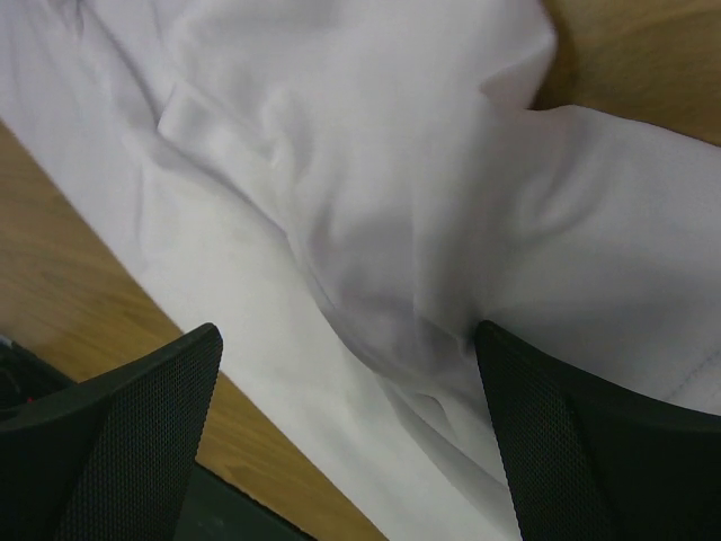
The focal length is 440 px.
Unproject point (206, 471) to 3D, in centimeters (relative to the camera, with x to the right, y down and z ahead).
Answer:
(-11.4, 14.4, 31.7)

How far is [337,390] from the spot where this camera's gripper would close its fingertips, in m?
0.053

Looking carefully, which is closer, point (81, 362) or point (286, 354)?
point (286, 354)

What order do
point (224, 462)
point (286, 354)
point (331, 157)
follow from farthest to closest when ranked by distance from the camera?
point (224, 462) → point (286, 354) → point (331, 157)

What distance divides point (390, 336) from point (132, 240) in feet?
0.560

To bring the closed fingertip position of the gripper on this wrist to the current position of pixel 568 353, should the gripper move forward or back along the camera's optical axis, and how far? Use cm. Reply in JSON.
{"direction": "back", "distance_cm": 2.0}

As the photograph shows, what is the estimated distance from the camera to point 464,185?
0.409 ft

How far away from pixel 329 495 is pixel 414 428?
0.101 metres

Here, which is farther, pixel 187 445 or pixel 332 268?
pixel 332 268

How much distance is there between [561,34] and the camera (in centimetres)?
10.9

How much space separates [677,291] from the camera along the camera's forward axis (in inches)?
4.34

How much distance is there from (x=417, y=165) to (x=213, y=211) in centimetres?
10.6

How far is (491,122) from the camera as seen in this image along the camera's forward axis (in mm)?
116

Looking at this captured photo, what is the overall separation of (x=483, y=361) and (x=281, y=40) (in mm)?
124

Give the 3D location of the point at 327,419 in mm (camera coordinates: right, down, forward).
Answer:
(-16, 66, 200)

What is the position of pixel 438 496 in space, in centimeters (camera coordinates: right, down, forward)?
(3.0, 9.0, 17.8)

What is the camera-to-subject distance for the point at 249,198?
183 mm

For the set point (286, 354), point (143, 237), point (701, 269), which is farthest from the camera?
point (143, 237)

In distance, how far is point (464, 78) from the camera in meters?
0.117

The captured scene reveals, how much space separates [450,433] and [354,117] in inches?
4.52

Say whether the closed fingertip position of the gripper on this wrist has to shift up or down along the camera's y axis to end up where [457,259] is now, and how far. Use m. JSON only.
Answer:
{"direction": "up", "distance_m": 0.024}

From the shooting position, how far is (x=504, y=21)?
10.9cm

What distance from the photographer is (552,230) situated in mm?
120

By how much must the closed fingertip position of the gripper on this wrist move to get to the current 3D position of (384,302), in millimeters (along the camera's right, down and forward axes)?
(13, -9, 4)

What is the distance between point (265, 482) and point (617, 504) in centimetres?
24.9

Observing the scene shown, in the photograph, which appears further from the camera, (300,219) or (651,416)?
(300,219)

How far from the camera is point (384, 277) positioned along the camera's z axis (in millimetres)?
150
